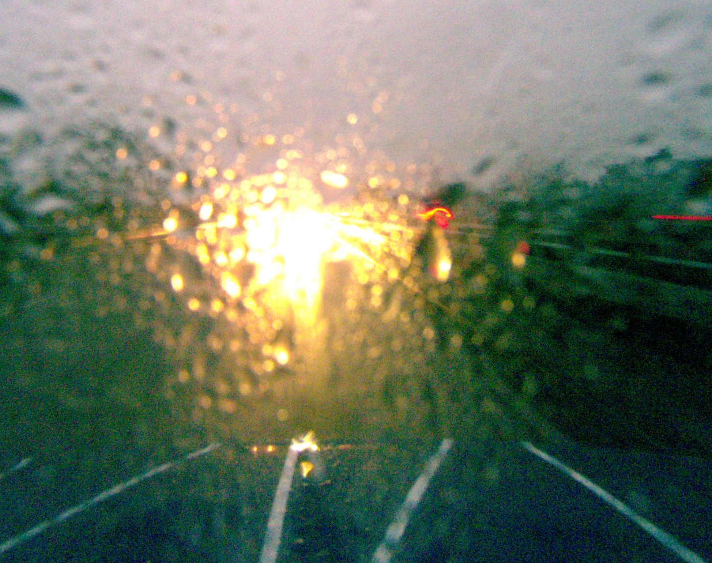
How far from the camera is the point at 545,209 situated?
3478 centimetres

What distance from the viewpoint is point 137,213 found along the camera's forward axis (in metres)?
35.2

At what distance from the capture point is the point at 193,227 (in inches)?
1383

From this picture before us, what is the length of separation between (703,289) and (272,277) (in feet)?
25.9

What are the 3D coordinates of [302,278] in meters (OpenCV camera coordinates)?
(-1.38, -0.10, 11.03)

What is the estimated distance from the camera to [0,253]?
1216cm

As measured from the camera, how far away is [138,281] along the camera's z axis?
10.8 metres

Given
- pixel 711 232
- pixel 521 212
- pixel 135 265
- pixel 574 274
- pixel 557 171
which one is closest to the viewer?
pixel 574 274

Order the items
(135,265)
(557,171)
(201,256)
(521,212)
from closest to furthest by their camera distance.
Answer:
1. (135,265)
2. (201,256)
3. (521,212)
4. (557,171)

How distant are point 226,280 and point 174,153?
35612mm

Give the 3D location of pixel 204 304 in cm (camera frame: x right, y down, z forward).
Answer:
(-281, 41, 807)

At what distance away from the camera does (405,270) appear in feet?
37.6

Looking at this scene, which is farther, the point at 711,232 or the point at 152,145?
the point at 152,145

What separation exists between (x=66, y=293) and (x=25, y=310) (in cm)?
170

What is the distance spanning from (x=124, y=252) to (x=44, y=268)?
5307 mm

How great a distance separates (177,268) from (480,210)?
38766mm

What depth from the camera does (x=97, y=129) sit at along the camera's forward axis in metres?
36.2

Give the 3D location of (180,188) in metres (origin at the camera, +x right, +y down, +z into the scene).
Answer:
(-18.90, -9.80, 45.18)

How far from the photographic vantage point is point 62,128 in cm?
3385

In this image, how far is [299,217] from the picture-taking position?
35.3m

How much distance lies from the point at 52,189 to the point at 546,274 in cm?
4744

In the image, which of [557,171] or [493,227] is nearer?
[493,227]

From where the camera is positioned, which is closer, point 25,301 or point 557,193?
point 25,301
